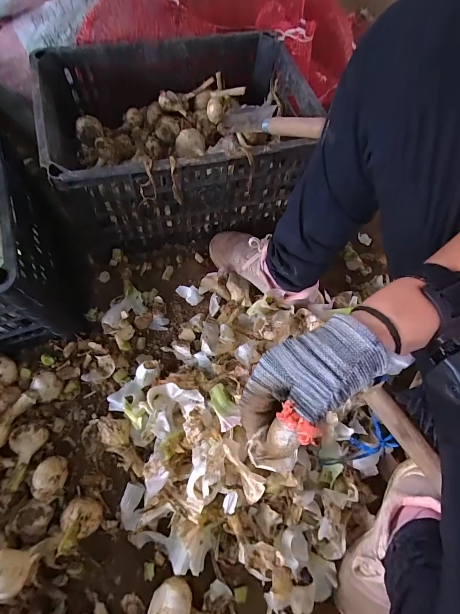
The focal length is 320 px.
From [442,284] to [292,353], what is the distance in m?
0.121

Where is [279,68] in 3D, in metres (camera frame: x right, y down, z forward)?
(0.089, -0.427, 0.570)

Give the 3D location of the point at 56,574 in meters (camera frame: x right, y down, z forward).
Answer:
(-0.238, 0.367, 0.437)

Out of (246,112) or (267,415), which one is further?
(246,112)

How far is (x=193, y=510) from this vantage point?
1.414ft

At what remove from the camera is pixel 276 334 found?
1.679 ft

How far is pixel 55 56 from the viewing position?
0.507m

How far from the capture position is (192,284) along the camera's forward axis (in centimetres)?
62.2

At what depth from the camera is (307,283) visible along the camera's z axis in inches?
20.35

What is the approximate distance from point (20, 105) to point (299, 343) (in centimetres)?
69.3

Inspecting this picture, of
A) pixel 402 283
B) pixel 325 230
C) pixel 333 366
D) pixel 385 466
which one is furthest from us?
pixel 385 466

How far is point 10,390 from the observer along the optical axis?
0.492 meters

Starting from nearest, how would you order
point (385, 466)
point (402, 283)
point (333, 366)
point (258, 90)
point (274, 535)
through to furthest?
point (333, 366) < point (402, 283) < point (274, 535) < point (385, 466) < point (258, 90)

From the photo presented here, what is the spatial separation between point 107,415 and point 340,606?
0.438 metres

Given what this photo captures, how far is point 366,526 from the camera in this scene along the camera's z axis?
1.604ft

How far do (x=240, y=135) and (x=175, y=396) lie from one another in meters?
0.465

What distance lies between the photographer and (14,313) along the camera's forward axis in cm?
42.1

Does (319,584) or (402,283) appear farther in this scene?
(319,584)

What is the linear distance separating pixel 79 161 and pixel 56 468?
1.716ft

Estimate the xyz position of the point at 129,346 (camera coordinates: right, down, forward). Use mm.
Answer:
(-172, 67, 544)

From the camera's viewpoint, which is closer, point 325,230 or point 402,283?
point 402,283

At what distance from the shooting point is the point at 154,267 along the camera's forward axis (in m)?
0.611

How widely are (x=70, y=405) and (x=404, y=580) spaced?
1.658ft
